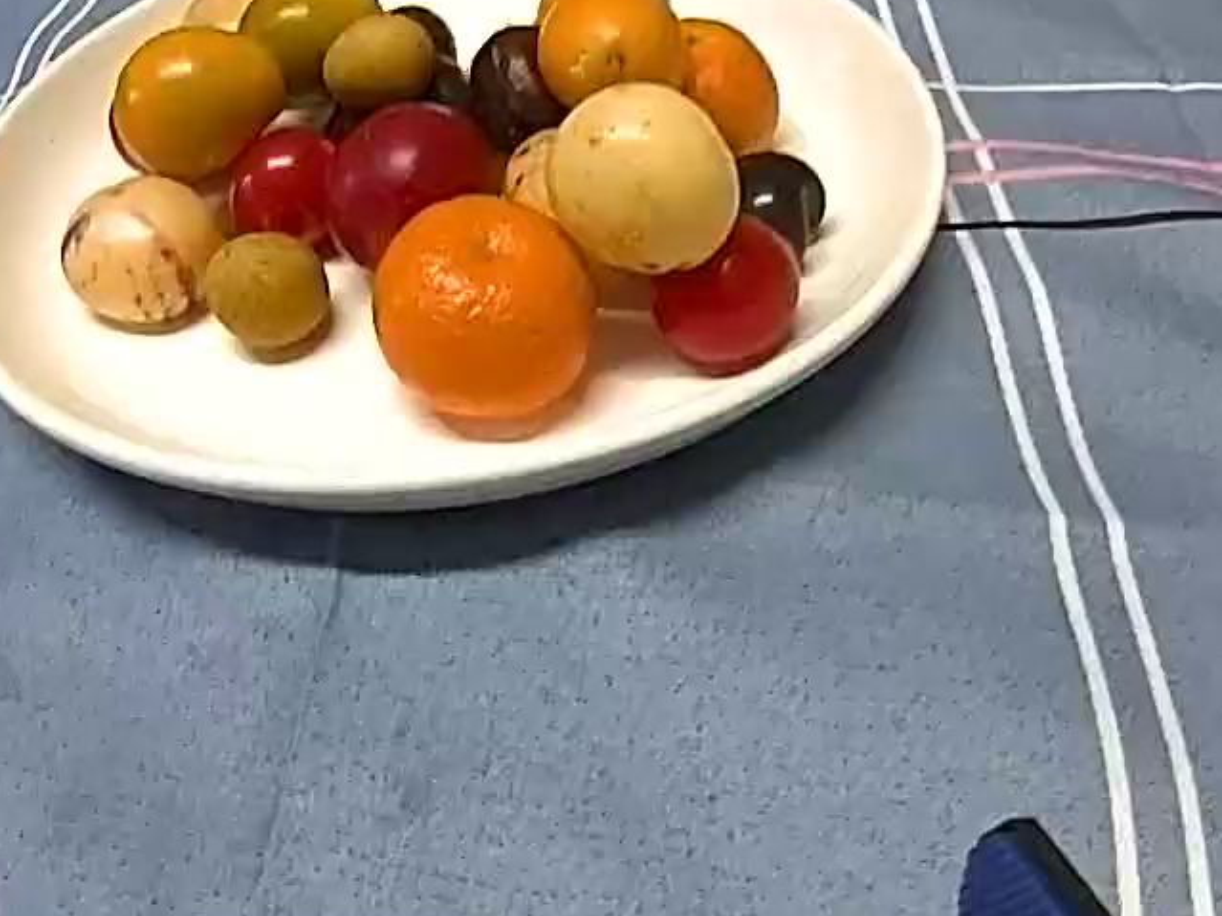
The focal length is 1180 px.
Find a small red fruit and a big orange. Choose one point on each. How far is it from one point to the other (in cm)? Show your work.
Small red fruit: at (725, 318), depth ≈ 23.7 cm
Big orange: at (480, 291), depth ≈ 22.7 cm
Offset in the image plane ≈ 5.0 cm
Depth offset = 23.7 - 22.7 = 1.0 cm
Total distance = √(offset in the image plane² + depth offset²) = √(5.0² + 1.0²) = 5.1 cm
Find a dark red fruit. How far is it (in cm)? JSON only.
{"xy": [280, 180], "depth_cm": 27.4}
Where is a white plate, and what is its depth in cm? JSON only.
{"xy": [322, 431], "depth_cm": 25.5}
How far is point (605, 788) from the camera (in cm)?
19.8
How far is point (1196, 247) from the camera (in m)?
0.261
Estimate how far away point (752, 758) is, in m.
0.197
